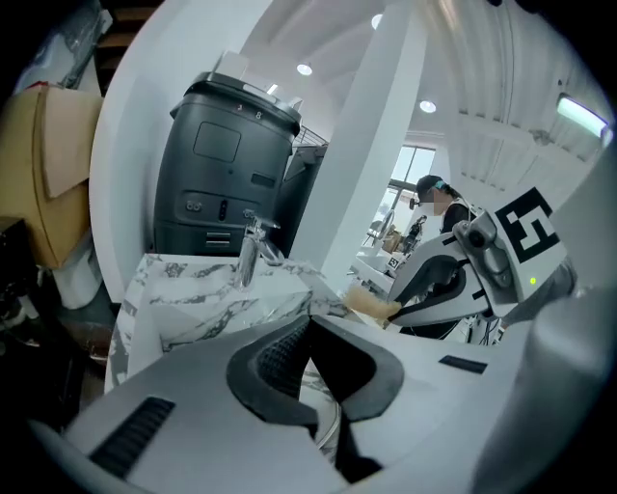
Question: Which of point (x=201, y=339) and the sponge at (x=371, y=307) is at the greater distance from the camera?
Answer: point (x=201, y=339)

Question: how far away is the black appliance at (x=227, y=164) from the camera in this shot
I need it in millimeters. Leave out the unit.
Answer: 483

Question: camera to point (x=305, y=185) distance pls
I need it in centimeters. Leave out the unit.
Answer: 93.7

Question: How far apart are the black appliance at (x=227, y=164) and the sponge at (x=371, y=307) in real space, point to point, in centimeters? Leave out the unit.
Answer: 63.7

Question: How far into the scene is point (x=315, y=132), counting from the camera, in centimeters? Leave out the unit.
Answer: 446.9

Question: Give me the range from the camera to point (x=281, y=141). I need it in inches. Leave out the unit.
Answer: 22.8

